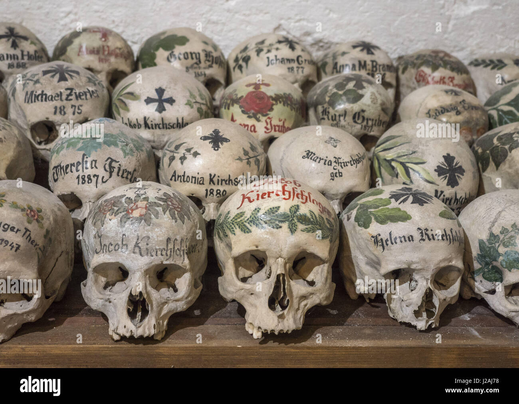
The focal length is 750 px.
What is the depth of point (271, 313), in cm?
81.3
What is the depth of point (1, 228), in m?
0.800
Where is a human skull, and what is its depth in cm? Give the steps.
Location: (276, 252)
Endpoints: (275, 333), (280, 178)
Size in the image = √((280 - 275)² + (333 - 178)²) = 155 px
Real size ≈ 17.5 cm
Distance from the camera = focal length · real size / size in the image = 750 · 17.5 / 155 = 84.7 cm
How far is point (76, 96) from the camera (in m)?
1.017
